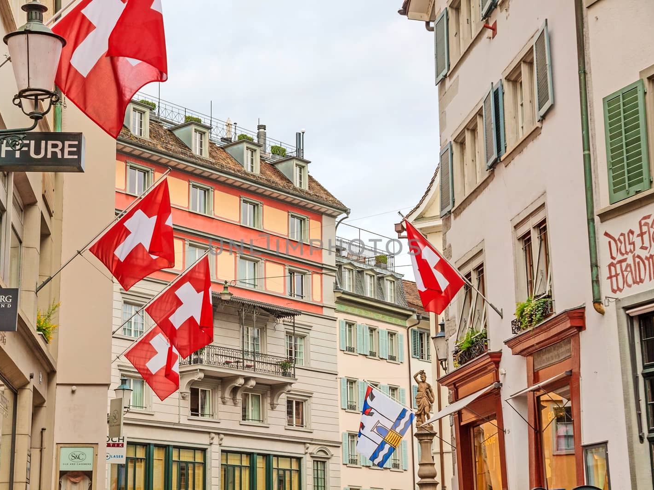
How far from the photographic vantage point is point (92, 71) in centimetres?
1156

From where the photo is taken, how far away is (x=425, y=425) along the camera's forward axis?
23.5 metres

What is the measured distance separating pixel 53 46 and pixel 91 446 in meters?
14.5

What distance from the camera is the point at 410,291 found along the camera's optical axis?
7151cm

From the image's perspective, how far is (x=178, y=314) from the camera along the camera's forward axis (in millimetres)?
20685

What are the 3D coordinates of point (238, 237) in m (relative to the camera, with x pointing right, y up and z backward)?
(-4.37, 0.39, -54.20)

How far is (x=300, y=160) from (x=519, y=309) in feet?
142

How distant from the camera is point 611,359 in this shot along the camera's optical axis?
47.4ft

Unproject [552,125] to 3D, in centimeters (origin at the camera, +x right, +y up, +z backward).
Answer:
(345, 183, -1687)

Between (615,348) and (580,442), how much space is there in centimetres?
170

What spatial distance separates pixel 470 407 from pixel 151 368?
20.5 feet

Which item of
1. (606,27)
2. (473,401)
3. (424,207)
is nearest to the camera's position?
(606,27)

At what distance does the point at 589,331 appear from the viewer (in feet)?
49.6

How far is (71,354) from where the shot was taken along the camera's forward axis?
2242 cm

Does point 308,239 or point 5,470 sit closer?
point 5,470

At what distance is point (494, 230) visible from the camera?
66.3ft

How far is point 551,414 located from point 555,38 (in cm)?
577

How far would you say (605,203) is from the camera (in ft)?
48.8

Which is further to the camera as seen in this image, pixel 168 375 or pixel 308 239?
pixel 308 239

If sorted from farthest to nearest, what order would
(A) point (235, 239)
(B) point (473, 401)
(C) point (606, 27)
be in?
1. (A) point (235, 239)
2. (B) point (473, 401)
3. (C) point (606, 27)

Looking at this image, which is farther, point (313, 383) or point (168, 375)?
point (313, 383)

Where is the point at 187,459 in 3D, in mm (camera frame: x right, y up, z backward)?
(-6331, -9747, -49798)

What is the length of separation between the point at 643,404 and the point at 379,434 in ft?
50.4
